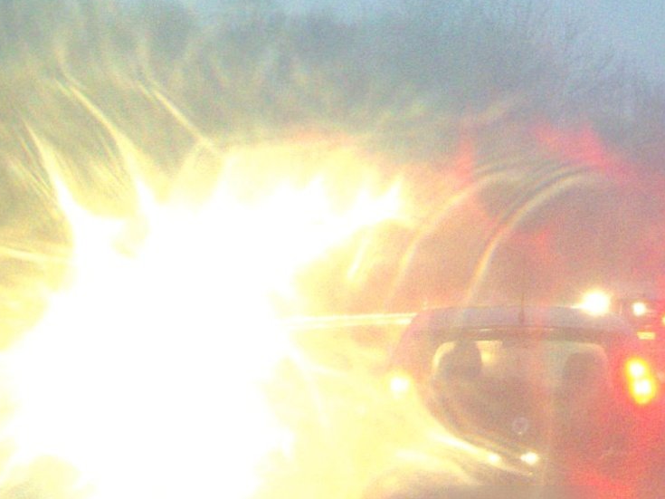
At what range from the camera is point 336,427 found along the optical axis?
13681 millimetres

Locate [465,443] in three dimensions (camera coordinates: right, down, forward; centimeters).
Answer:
(59, 85, 1365)

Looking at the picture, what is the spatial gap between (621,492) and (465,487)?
689mm

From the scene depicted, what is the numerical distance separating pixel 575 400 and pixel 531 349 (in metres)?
0.33

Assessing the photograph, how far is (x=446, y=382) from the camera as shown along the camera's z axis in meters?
13.7

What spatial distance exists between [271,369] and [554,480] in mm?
37443

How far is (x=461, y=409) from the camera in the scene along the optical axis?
1371 cm

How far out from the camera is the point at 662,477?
1360 cm

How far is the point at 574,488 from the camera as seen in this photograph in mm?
13602

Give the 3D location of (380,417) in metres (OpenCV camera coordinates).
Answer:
(0.21, 0.73, 13.66)

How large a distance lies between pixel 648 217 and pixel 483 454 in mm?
47268

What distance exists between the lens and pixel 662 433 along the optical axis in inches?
536

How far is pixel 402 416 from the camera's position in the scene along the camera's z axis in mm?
13642

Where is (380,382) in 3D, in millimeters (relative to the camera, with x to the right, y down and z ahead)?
(212, 589, 13792)

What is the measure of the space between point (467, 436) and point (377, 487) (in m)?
0.46

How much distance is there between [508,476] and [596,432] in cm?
43

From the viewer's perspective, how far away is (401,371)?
45.4 feet

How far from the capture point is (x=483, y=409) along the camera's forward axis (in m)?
13.7
